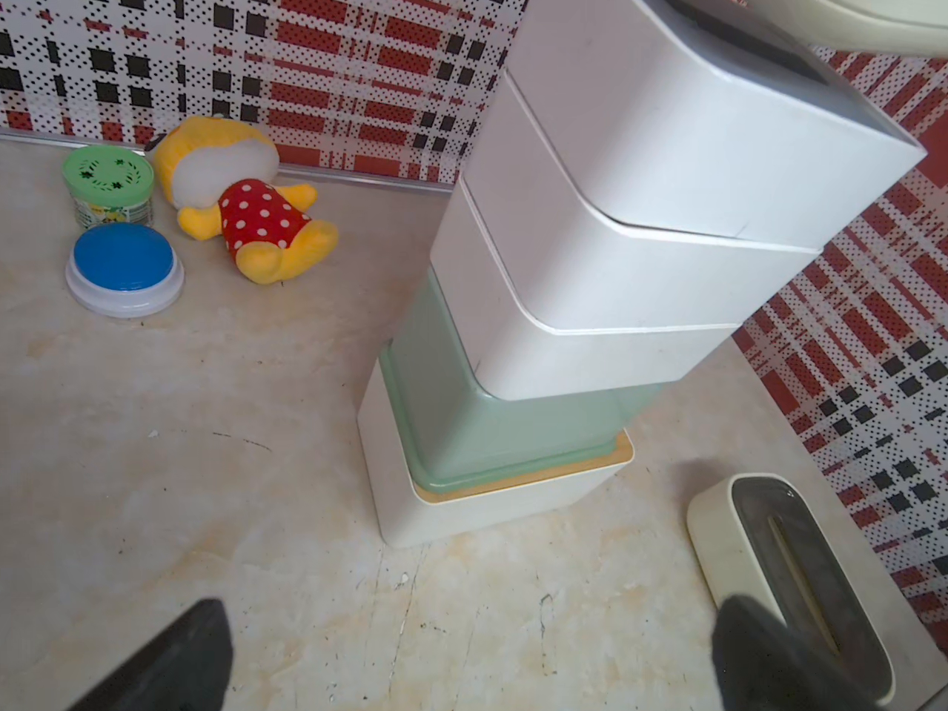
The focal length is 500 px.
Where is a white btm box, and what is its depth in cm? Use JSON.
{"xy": [708, 133], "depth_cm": 18.0}
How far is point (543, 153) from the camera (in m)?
0.227
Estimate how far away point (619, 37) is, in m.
0.186
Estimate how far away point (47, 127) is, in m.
0.543
